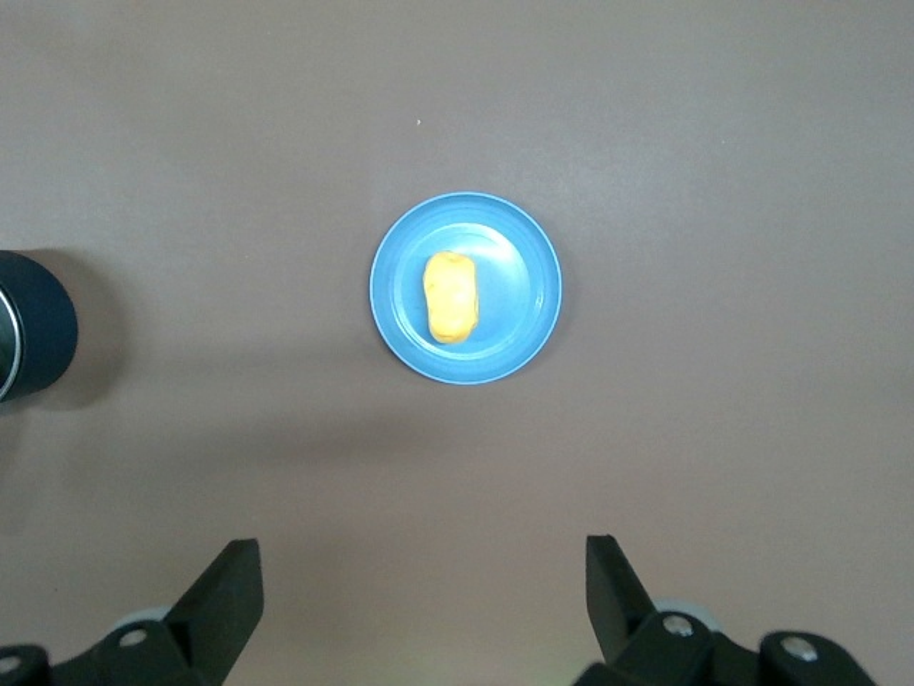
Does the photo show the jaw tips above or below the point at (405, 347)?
below
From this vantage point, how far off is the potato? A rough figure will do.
54cm
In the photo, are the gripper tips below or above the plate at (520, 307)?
below
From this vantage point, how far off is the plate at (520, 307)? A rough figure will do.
59cm
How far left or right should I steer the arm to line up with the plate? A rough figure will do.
8cm to the right
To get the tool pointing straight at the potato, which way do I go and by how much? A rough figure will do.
0cm to the right, 6cm up
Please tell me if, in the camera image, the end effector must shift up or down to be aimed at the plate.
up
